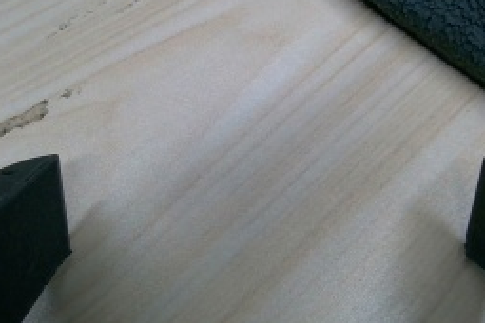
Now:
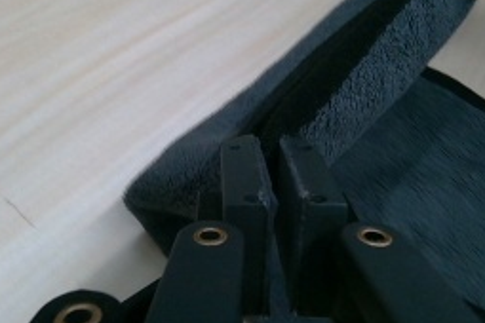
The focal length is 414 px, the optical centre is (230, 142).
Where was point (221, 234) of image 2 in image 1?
on the gripper
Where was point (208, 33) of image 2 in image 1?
out of view
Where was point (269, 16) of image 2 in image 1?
out of view
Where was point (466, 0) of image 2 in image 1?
moved
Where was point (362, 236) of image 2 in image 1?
on the gripper
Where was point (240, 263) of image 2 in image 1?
on the gripper
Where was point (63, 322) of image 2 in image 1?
on the gripper
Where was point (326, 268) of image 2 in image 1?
on the gripper
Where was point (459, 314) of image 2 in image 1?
on the gripper
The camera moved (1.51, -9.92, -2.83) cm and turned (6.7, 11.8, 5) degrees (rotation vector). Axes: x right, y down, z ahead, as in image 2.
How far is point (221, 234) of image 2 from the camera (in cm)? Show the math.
Match in image 1: it moves with the camera, so can't triangulate
Estimated depth ≈ 7.4 cm
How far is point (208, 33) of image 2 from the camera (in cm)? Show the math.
Match in image 1: out of view, so can't triangulate
Estimated depth ≈ 26.4 cm
